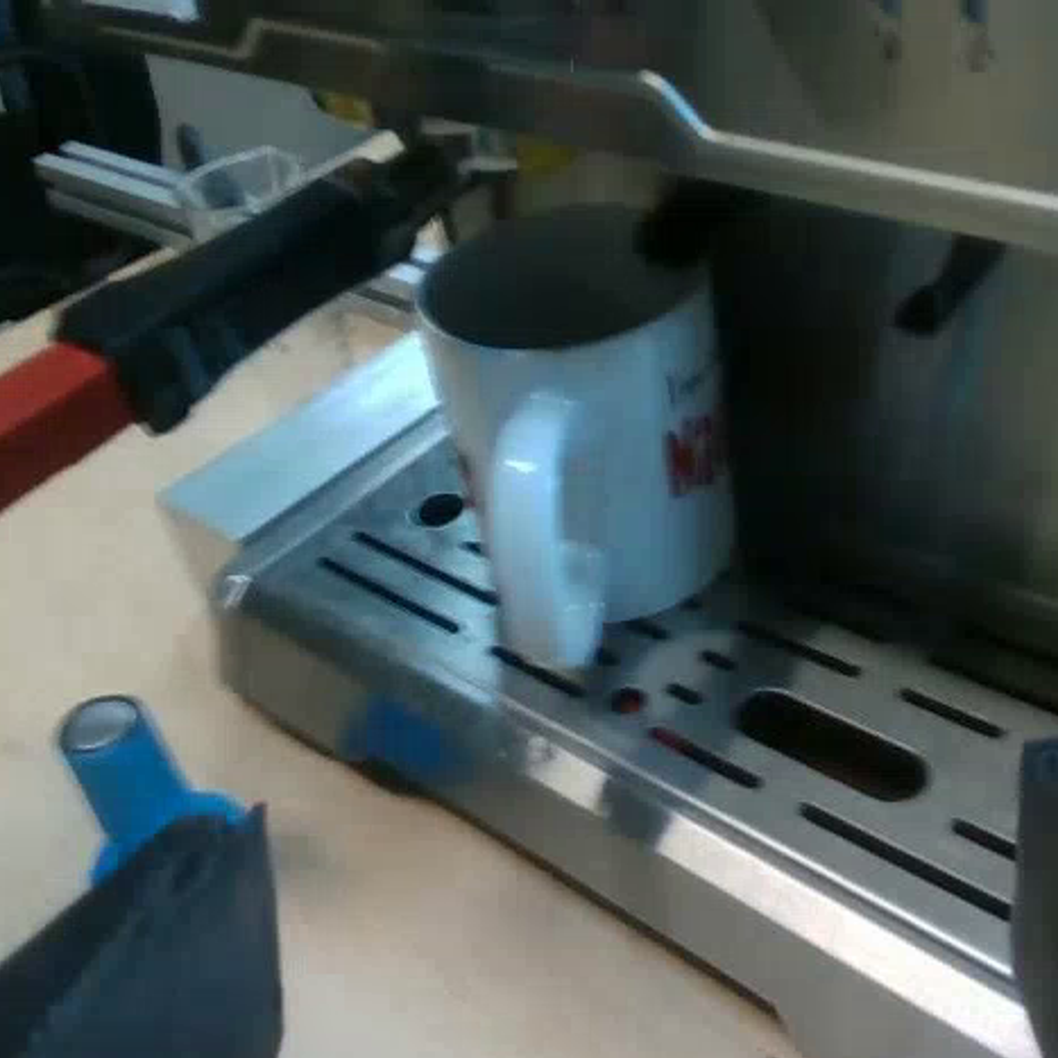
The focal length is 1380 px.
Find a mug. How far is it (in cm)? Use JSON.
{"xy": [590, 431], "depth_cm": 36.0}
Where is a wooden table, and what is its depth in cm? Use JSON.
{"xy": [1, 658], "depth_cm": 52.8}
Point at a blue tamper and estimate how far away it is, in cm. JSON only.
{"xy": [125, 782], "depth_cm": 38.5}
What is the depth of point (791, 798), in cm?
34.6
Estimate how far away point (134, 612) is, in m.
0.537
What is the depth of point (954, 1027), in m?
0.298
